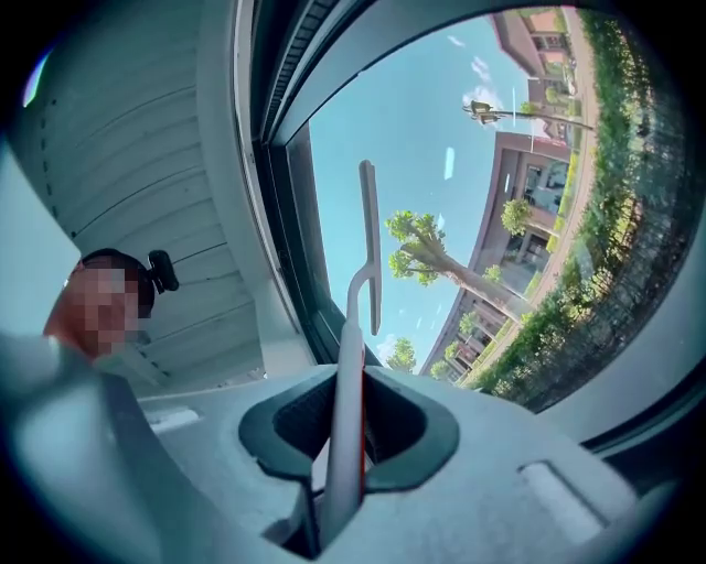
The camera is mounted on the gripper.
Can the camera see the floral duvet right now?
No
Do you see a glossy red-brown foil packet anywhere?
No
